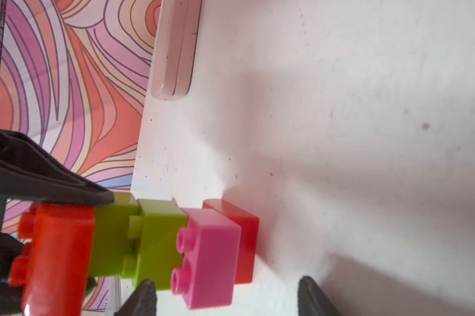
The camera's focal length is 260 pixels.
Can you tell me the distance from the gripper's fingers to the top red brick at column 55, row 261?
The fingertips are 0.064 m from the top red brick at column 55, row 261.
